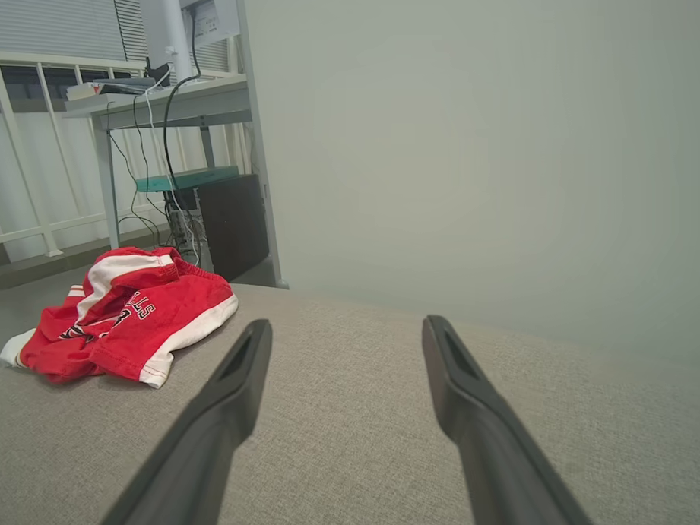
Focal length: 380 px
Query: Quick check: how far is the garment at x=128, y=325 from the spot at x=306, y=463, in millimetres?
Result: 263
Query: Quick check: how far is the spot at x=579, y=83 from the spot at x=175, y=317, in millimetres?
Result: 674
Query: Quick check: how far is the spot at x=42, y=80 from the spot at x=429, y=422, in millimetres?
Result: 3013
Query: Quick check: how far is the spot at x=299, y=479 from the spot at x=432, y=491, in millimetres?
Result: 94
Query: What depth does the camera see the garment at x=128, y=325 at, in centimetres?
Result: 40.2
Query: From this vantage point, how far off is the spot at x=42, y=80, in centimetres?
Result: 226.3
